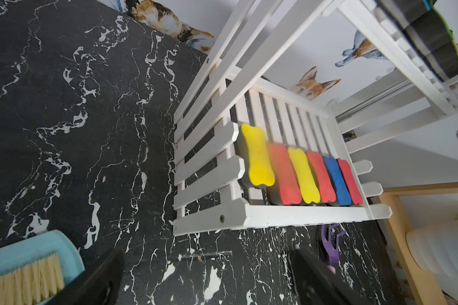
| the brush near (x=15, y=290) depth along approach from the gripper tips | 1.5 in |
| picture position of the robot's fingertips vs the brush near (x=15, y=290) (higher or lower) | higher |
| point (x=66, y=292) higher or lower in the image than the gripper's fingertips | lower |
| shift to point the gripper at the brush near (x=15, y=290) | left 7.4 in, down 4.0 in |
